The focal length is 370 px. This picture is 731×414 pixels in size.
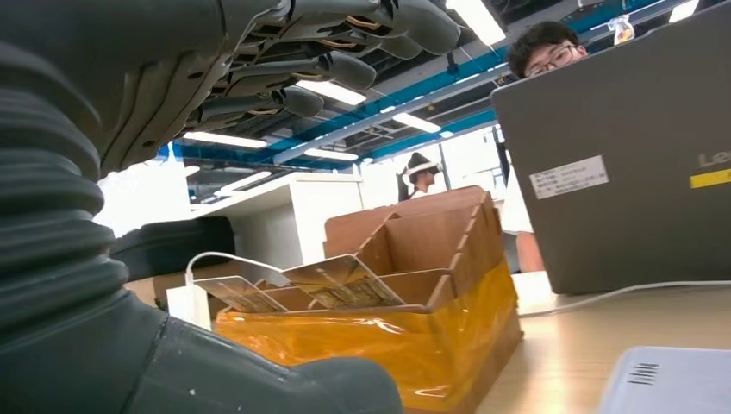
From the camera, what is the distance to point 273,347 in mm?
256
